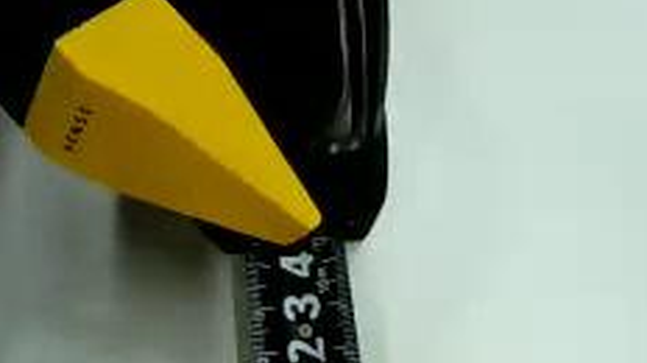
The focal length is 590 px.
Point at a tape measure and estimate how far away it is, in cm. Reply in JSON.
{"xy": [294, 286], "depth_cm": 11.9}
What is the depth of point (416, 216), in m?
0.155
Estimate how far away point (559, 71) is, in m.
0.175
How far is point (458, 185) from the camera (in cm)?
15.9
